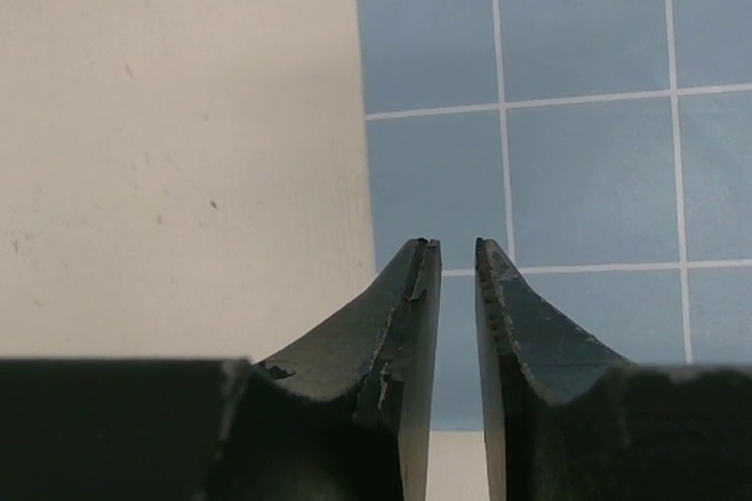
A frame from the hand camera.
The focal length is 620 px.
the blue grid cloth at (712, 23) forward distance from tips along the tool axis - 16 centimetres
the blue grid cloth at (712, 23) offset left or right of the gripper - 12 centimetres right
